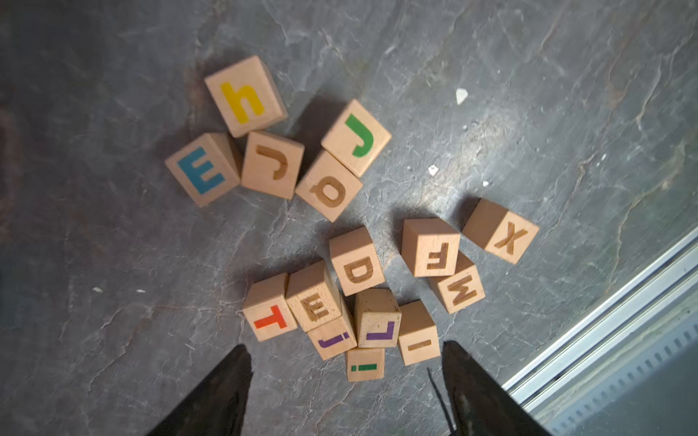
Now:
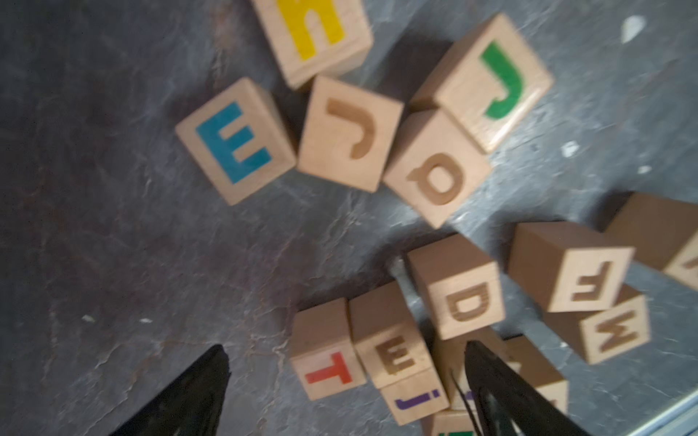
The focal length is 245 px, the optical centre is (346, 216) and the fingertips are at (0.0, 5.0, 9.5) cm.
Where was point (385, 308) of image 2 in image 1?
[310, 277]
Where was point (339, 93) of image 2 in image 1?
[263, 142]
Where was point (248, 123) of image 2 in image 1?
[209, 159]
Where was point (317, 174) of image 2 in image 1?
[254, 189]
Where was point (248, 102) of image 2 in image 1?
[209, 147]
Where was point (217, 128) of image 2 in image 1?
[190, 161]
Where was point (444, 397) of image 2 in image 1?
[352, 338]
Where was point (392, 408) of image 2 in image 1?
[317, 347]
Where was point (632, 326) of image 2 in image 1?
[471, 286]
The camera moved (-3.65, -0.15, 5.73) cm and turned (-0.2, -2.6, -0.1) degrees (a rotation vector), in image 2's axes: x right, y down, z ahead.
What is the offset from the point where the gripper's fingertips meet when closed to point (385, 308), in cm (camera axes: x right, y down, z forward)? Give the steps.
Same point in image 1: (310, 277)
Lens distortion: small
Without the rotation = (310, 277) rotated by (0.2, 2.6, 0.1) degrees = (321, 276)
Disparity in x = 321 - 385 = -64 px
Pixels from centre = 321 - 346 = -25 px
Depth = (focal length × move right - pixels from centre × move ahead) / disparity = (245 × (-3.65) - (-25) × 5.73) / (-64) = (-894.25 - (-143.25)) / (-64) = -751 / (-64) = 11.7 cm
Right of the camera ≈ 1.9 cm
Down from the camera ≈ 4.1 cm
From the fingertips = (right, down, depth) - fingertips = (1.9, 4.1, 11.7) - (0.0, 5.0, 9.5) = (1.9, -0.9, 2.2) cm
Would the fingertips close on that exact spot? no
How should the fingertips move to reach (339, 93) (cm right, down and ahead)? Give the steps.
Same point in image 1: (263, 142)
Lens distortion: small
Without the rotation = (263, 142) rotated by (0.2, 2.6, 0.1) degrees = (275, 142)
Disparity in x = 275 - 339 = -64 px
Pixels from centre = 275 - 346 = -71 px
Depth = (focal length × move right - pixels from centre × move ahead) / disparity = (245 × (-3.65) - (-71) × 5.73) / (-64) = (-894.25 - (-406.83)) / (-64) = -487.42 / (-64) = 7.6 cm
Right of the camera ≈ -0.2 cm
Down from the camera ≈ -3.6 cm
From the fingertips = (right, down, depth) - fingertips = (-0.2, -3.6, 7.6) - (0.0, 5.0, 9.5) = (-0.2, -8.6, -1.9) cm
Would the fingertips close on that exact spot? no
